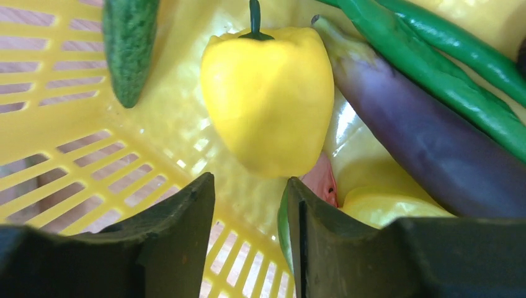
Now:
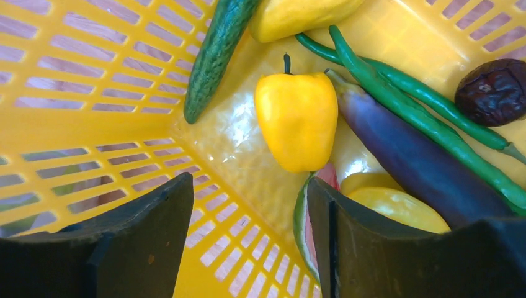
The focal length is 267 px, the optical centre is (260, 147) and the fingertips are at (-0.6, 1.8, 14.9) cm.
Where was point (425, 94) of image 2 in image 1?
[469, 51]
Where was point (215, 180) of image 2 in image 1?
[174, 180]
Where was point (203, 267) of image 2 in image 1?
out of view
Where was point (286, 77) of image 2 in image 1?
[249, 45]
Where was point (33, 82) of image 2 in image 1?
out of view
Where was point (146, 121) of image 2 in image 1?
[64, 113]
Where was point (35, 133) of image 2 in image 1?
out of view
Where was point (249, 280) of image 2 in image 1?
out of view
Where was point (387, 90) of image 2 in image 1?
[411, 50]
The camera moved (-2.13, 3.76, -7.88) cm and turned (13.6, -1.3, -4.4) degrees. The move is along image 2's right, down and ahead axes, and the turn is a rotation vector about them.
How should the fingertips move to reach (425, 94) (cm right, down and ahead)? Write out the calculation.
Match in image 1: (469, 51)
Lens distortion: small
Corrected for the turn = (469, 51) rotated by (-13.6, 1.3, 4.4) degrees = (473, 133)
Disparity in x = 473 - 425 = 48 px
Pixels from centre = 473 - 260 = 213 px
Depth = (focal length * move right - pixels from centre * move ahead) / disparity = (267 * (-2.13) - 213 * (-7.88)) / 48 = (-568.71 - (-1678.44)) / 48 = 1109.73 / 48 = 23.1 cm
Right of the camera ~ 14.5 cm
Down from the camera ~ -4.6 cm
From the fingertips = (right, down, depth) - fingertips = (14.5, -4.6, 23.1) - (-0.6, 1.8, 14.9) = (15.1, -6.4, 8.2) cm
If I closed now, would that point be between the fingertips? no
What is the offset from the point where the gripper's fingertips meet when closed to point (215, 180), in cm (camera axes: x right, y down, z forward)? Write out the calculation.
Match in image 1: (174, 180)
Lens distortion: small
Corrected for the turn = (174, 180) rotated by (-13.6, 1.3, 4.4) degrees = (171, 240)
Disparity in y = 240 - 180 = 60 px
Pixels from centre = 240 - 147 = 93 px
Depth = (focal length * move down - pixels from centre * move ahead) / disparity = (267 * 3.76 - 93 * (-7.88)) / 60 = (1003.92 - (-732.84)) / 60 = 1736.76 / 60 = 28.9 cm
Right of the camera = (x - centre x) * depth / focal length = (215 - 260) * 28.9 / 267 = -4.9 cm
Down from the camera = (y - centre y) * depth / focal length = (180 - 147) * 28.9 / 267 = 3.6 cm
From the fingertips = (right, down, depth) - fingertips = (-4.9, 3.6, 28.9) - (-0.6, 1.8, 14.9) = (-4.3, 1.8, 14.0) cm
If I closed now, would that point be between the fingertips? no
